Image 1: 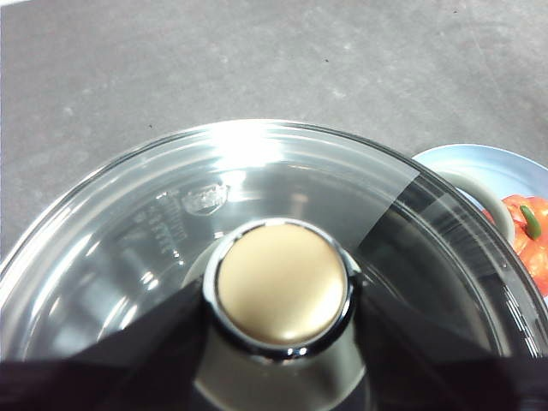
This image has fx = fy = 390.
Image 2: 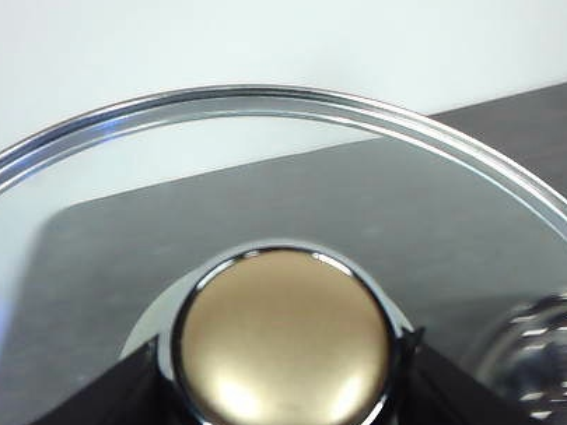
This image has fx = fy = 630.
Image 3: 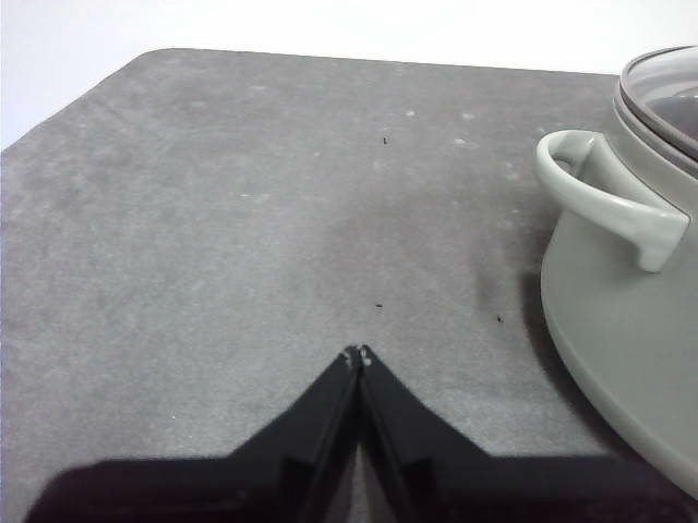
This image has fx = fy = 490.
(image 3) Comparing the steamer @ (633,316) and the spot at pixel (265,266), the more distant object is the spot at pixel (265,266).
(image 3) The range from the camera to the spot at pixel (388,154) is 0.472 meters.
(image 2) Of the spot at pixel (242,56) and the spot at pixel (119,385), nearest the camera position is the spot at pixel (119,385).
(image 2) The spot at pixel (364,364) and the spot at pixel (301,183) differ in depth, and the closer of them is the spot at pixel (364,364).
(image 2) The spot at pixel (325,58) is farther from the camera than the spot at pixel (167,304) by 0.680 meters.
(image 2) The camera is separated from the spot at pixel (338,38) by 0.782 meters.
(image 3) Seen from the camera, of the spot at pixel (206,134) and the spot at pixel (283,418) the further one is the spot at pixel (206,134).
